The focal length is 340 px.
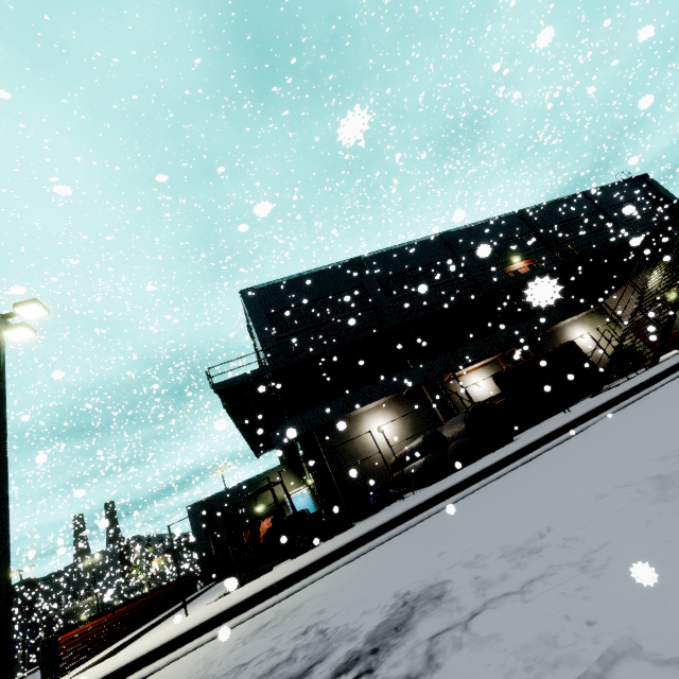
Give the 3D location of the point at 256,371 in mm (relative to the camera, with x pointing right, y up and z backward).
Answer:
(-4059, -1577, -16547)

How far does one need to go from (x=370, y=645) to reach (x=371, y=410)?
17396 mm

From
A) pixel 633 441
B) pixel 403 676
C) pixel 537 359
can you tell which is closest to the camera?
pixel 403 676

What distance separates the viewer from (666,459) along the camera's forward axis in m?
3.02

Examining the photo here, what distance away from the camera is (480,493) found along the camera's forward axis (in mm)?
6184

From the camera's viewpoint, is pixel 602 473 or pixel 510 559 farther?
pixel 602 473

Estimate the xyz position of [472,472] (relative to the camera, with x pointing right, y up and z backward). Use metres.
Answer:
(2.85, -2.85, -7.28)

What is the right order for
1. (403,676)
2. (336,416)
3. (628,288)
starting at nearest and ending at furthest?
(403,676) < (336,416) < (628,288)

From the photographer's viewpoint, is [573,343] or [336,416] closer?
[573,343]

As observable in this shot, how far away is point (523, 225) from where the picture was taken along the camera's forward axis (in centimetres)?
2848

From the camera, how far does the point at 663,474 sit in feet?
8.92

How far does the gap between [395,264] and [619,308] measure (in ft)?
53.2

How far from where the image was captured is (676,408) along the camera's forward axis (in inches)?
196

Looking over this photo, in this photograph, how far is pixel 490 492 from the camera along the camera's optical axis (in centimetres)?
577

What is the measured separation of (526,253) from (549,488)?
27399 millimetres

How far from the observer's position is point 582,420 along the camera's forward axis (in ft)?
26.5

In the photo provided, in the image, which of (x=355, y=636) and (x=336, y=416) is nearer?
(x=355, y=636)

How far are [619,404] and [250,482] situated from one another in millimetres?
22590

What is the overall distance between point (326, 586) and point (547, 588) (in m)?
4.02

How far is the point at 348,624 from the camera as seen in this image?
2961mm

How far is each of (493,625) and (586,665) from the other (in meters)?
0.67

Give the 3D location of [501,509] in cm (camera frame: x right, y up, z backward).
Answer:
(203, -213, -425)

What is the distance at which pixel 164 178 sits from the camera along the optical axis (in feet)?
13.7
